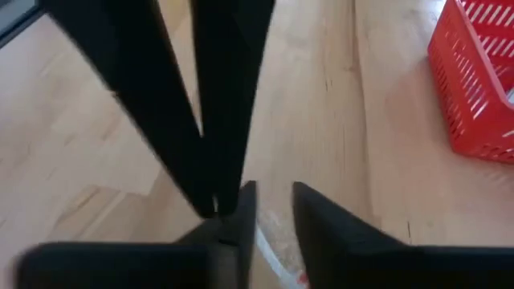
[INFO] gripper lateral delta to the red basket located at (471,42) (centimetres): right by 13.6
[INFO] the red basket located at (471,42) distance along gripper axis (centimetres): 9.3
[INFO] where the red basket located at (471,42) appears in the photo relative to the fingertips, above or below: above
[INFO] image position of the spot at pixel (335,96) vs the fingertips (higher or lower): higher
